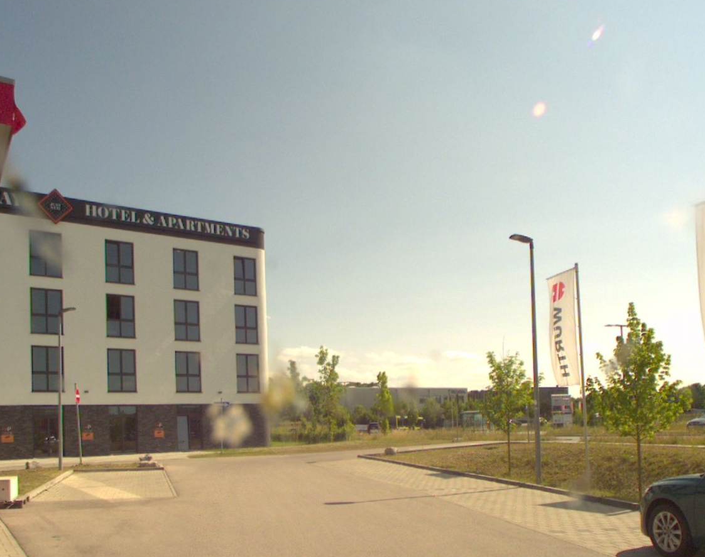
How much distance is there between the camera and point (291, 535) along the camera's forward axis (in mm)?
7594

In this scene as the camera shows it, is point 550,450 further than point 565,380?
Yes

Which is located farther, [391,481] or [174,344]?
[174,344]

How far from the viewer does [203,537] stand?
7.41 meters

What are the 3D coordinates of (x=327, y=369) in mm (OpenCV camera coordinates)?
(-1995, 6499, 43458)

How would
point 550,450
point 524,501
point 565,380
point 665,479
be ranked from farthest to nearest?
point 550,450
point 565,380
point 524,501
point 665,479

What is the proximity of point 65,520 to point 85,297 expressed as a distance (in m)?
27.7

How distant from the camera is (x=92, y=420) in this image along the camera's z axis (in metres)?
32.7

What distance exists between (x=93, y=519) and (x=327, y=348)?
114 ft

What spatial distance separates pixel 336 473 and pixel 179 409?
65.4 feet

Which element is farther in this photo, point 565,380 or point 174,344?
point 174,344

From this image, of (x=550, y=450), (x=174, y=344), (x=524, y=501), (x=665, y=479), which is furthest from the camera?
(x=174, y=344)

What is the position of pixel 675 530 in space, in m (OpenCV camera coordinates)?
(3.49, 2.70, 6.49)

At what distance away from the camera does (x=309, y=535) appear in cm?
768

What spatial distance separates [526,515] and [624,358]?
335 inches

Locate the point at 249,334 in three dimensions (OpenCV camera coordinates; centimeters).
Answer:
(-701, 369, 4035)

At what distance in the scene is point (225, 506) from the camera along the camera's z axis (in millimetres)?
10648

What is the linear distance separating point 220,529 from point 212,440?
30054 millimetres

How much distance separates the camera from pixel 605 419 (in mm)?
17325

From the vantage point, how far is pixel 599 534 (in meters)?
7.92

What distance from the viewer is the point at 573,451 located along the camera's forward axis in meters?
24.1

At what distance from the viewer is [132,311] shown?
35.9 metres

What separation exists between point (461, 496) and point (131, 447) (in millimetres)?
27136
